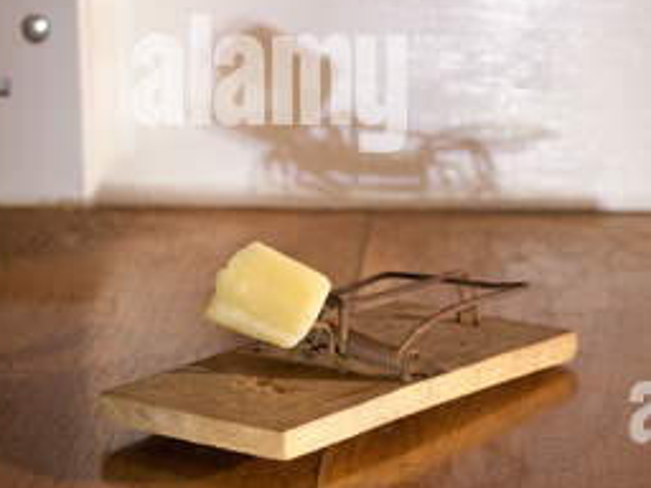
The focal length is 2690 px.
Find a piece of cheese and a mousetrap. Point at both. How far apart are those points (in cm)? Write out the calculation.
Piece of cheese: pixel (268, 296), depth ~ 52.1 cm
Mousetrap: pixel (347, 367), depth ~ 52.0 cm
Difference across the image ~ 2.0 cm
Depth difference = 52.1 - 52.0 = 0.1 cm
Straight-line distance = sqrt(difference across the image**2 + depth difference**2) = sqrt(2.0**2 + 0.1**2) = 2.0 cm
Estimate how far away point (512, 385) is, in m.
0.54
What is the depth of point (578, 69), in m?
0.69
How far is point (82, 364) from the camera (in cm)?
55.6
